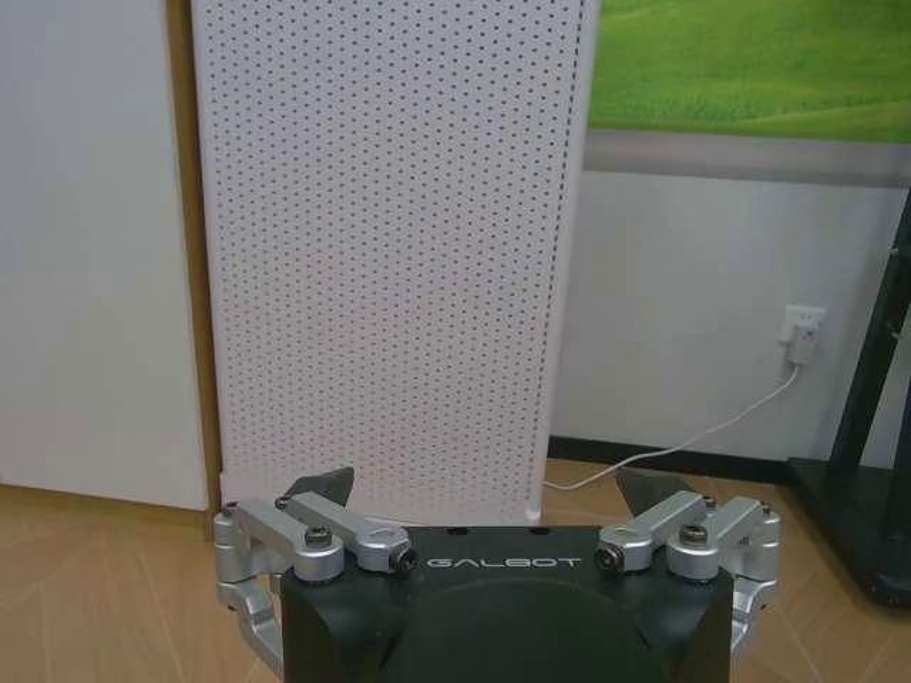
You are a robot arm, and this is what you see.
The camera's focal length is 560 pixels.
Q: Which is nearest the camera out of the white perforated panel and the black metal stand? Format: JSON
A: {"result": "white perforated panel"}
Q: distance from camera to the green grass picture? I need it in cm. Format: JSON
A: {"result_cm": 109.5}
